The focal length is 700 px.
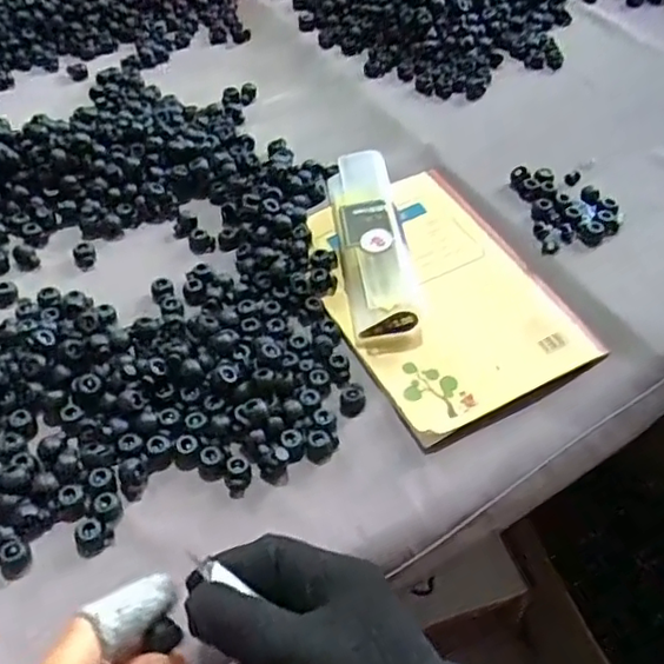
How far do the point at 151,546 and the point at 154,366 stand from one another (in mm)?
108

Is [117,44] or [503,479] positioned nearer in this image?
[503,479]

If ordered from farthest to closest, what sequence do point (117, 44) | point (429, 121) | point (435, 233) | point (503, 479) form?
1. point (117, 44)
2. point (429, 121)
3. point (435, 233)
4. point (503, 479)

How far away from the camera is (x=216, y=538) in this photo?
14.82 inches

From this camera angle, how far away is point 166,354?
0.434 metres

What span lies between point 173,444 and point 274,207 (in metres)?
0.207

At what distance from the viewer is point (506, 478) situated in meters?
0.416

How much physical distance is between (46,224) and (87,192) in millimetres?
40

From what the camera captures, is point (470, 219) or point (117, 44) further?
point (117, 44)

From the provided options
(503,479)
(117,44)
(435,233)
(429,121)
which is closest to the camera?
(503,479)

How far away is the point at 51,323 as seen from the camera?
1.502 ft

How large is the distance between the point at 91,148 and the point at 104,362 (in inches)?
8.28

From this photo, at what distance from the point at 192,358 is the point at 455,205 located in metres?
0.243

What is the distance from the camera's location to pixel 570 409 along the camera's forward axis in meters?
0.445

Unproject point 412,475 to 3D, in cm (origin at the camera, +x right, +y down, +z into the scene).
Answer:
(4.6, 8.2, 40.6)

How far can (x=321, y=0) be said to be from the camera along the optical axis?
2.400 ft

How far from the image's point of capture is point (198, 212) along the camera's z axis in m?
0.546

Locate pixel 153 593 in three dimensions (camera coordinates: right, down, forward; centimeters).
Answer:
(-7.3, 10.7, 28.9)

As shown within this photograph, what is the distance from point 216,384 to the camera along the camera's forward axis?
1.406 ft

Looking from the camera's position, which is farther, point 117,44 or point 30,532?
point 117,44

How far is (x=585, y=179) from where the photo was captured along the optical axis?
561 millimetres

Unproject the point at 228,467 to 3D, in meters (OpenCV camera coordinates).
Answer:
(-0.058, 0.077, 0.398)

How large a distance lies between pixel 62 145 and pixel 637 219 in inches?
18.07
